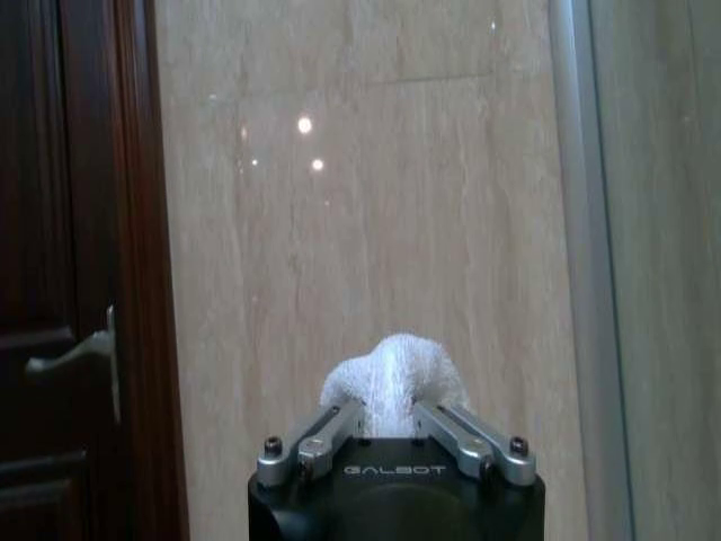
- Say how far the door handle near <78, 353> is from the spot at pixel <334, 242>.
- 14.6 inches
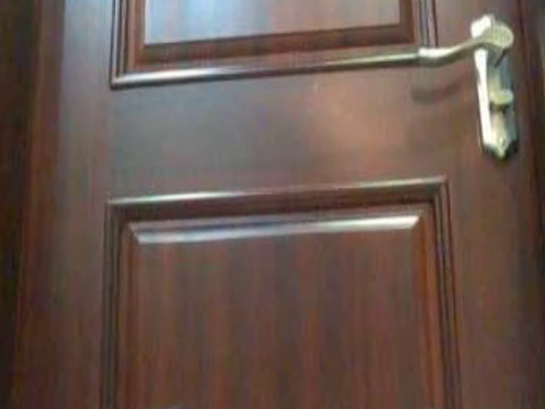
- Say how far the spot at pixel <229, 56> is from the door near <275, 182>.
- 6.0 inches
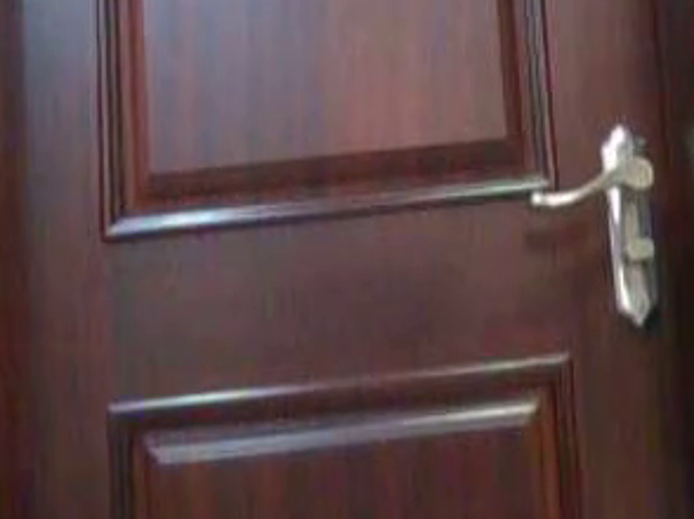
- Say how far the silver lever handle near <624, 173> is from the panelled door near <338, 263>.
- 11.1 inches
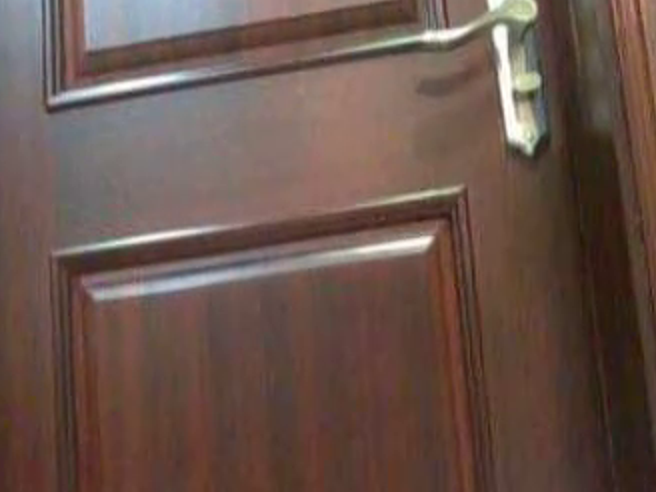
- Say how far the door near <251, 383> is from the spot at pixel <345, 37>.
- 11.8 inches
